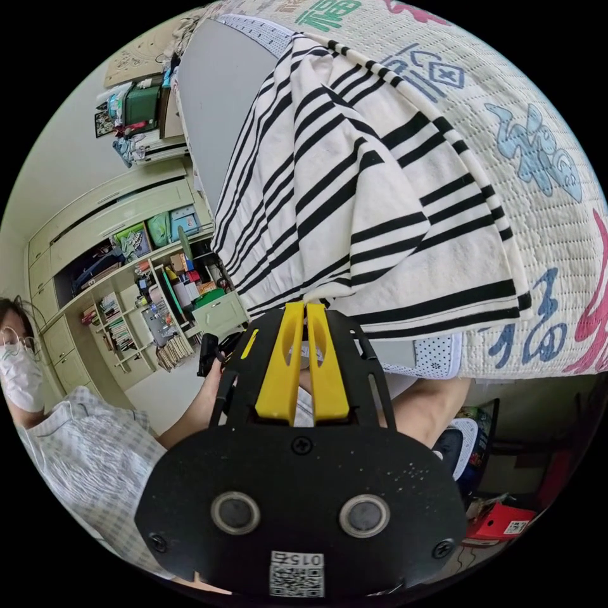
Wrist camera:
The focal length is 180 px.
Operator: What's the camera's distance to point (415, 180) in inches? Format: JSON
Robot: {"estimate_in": 4.5}
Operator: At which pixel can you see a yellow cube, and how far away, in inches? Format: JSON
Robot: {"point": null, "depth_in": null}
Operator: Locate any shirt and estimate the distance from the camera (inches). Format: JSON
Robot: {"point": [354, 196], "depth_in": 6.2}
